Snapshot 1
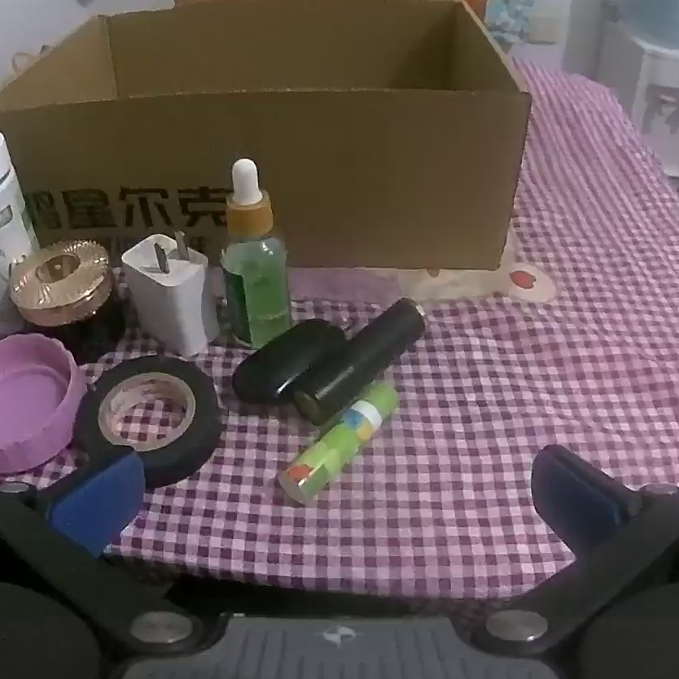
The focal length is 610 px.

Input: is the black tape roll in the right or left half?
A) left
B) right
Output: A) left
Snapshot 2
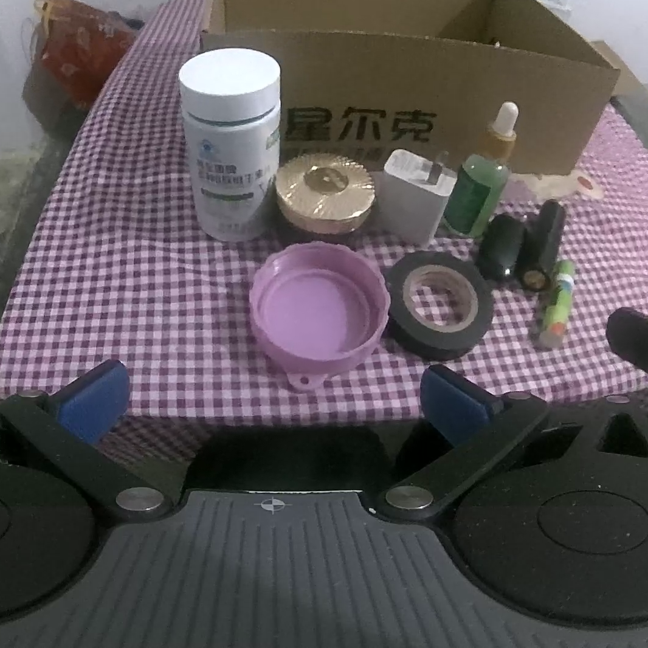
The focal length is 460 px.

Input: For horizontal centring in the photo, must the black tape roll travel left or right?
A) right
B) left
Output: B) left
